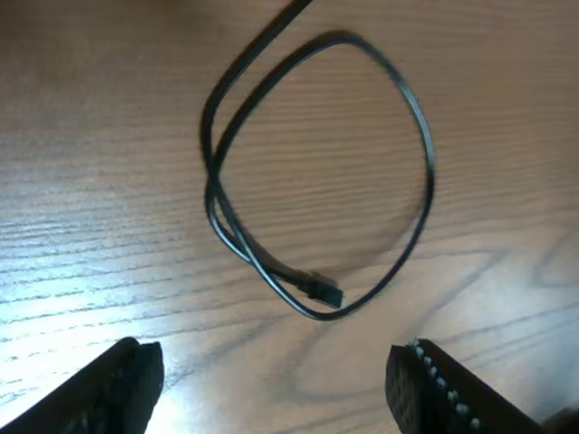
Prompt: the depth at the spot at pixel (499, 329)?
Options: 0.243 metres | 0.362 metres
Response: 0.362 metres

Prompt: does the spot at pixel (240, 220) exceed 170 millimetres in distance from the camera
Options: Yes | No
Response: Yes

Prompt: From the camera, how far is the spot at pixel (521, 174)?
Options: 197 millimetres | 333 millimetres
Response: 333 millimetres

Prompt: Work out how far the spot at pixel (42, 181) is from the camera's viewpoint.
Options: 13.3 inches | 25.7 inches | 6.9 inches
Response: 6.9 inches

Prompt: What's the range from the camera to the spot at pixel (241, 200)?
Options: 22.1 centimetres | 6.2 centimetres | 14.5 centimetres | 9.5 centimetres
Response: 22.1 centimetres

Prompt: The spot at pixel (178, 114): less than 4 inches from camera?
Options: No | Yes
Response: No

